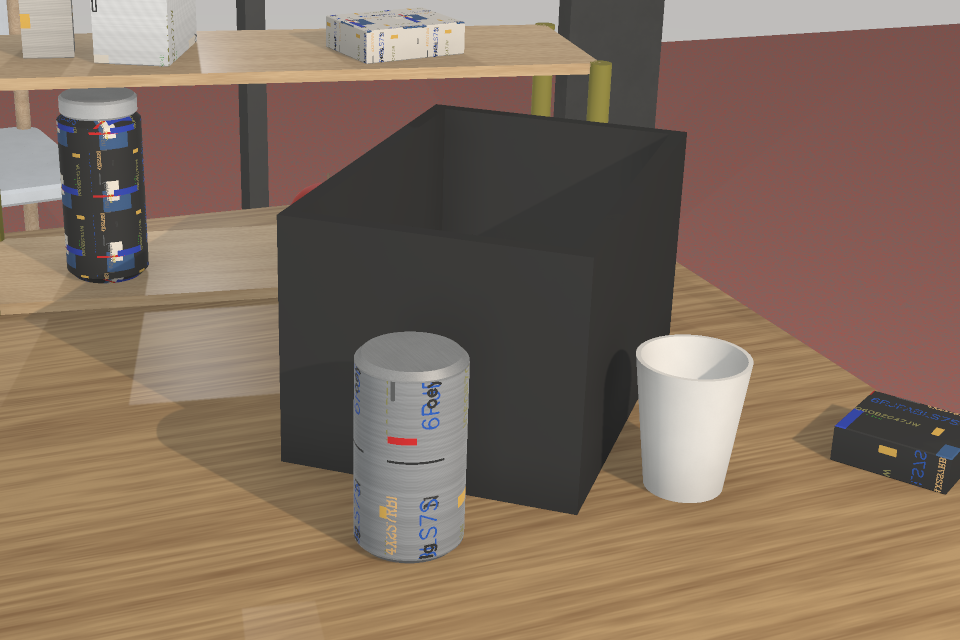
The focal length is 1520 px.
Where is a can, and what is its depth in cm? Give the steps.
Location: (410, 445)
Endpoints: (412, 332), (412, 562)
Apparent size = 562 - 332 = 230 px
Real size: about 13.3 cm
Depth = focal length * real size / apparent size = 1520 * 13.3 / 230 = 87.9 cm
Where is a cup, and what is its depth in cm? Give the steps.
Location: (689, 413)
Endpoints: (695, 335), (695, 502)
Apparent size = 502 - 335 = 167 px
Real size: about 10.8 cm
Depth = focal length * real size / apparent size = 1520 * 10.8 / 167 = 98.3 cm
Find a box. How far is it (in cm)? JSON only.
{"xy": [901, 441], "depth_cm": 99.7}
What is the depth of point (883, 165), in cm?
468.2
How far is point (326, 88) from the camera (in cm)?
535.6
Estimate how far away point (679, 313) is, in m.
1.26
